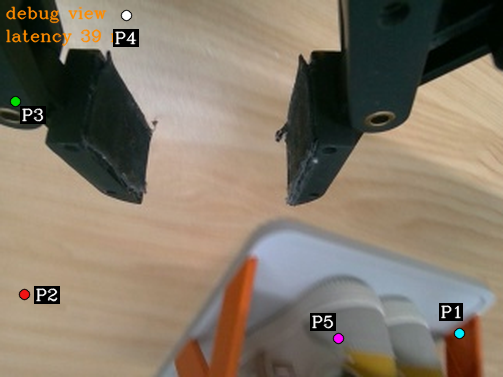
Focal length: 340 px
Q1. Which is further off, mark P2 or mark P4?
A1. mark P2

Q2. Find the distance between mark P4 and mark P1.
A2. 371 mm

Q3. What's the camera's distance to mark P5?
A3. 226 mm

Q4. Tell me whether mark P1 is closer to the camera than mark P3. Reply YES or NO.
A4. NO

